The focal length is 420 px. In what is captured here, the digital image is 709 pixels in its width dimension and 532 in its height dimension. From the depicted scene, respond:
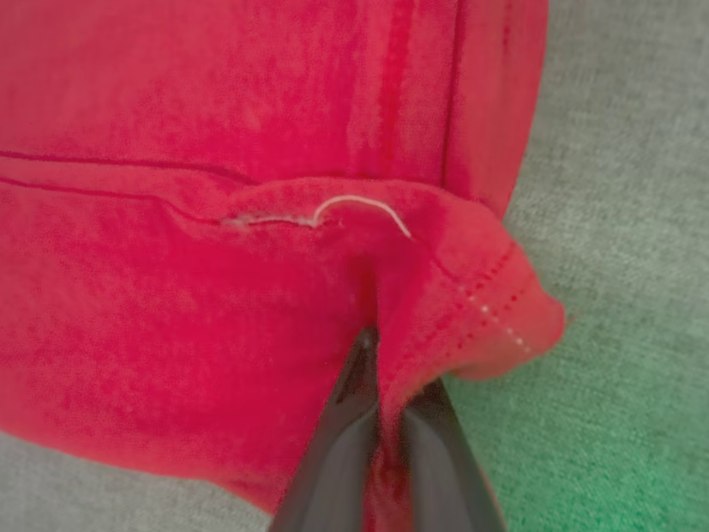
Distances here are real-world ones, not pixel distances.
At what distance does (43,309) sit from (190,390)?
4.7 cm

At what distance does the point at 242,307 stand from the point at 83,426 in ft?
0.179

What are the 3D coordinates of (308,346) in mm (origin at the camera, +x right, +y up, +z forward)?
(-10, -17, 92)

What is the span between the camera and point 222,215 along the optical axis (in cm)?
9.4

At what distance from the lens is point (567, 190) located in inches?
3.16

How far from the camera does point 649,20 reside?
0.255 ft

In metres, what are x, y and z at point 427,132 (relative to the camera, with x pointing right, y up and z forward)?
(0.014, 0.026, 0.082)

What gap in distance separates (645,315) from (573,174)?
0.099ft

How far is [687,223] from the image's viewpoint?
75mm

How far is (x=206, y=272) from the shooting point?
98 mm

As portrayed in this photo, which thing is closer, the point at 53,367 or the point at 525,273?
the point at 525,273

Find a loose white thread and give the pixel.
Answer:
(356,198)

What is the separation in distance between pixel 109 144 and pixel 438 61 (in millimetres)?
83

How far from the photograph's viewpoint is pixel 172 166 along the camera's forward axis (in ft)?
0.339

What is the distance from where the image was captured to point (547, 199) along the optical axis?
0.266 ft

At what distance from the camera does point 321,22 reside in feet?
0.298

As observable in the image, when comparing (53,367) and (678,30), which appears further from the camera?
(53,367)

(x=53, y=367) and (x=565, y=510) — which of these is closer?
(x=565, y=510)
